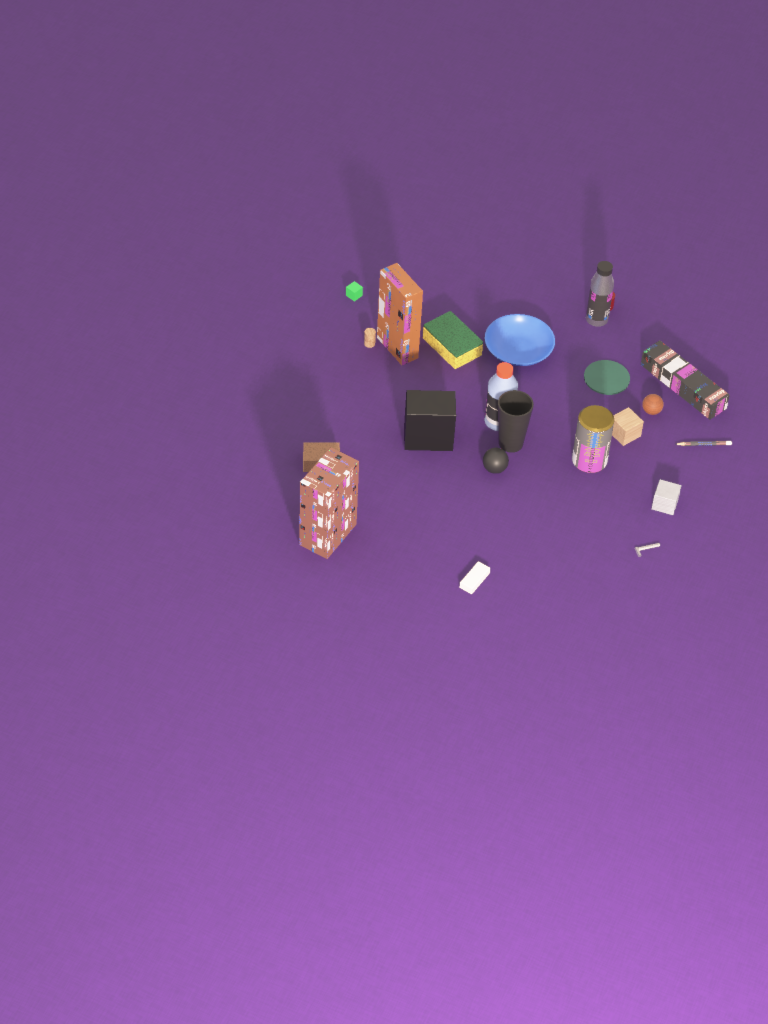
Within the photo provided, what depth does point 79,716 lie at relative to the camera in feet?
12.236

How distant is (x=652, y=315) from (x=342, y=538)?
0.851m

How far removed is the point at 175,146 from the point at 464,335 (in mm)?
825

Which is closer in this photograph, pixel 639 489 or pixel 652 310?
pixel 639 489

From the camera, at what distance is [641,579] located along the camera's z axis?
156.02 inches

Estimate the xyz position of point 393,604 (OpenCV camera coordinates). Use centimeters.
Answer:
(1.7, 16.3, 390.6)

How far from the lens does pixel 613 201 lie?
4604 millimetres

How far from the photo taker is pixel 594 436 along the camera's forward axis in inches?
158.98

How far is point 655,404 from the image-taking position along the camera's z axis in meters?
4.191

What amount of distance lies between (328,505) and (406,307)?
0.503 meters

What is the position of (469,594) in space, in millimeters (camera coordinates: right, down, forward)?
(152, 146, 3927)

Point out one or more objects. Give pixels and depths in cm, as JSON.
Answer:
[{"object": "ball", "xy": [652, 404], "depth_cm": 419.1}, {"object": "bowl", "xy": [519, 339], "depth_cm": 433.1}]

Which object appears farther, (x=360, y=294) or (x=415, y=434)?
(x=360, y=294)

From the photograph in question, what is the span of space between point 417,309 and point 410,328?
4.6cm

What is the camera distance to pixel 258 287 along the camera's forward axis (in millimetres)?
4403

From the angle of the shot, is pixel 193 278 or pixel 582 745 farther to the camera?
pixel 193 278

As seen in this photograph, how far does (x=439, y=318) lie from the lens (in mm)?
4312

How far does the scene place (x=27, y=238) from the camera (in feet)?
14.660
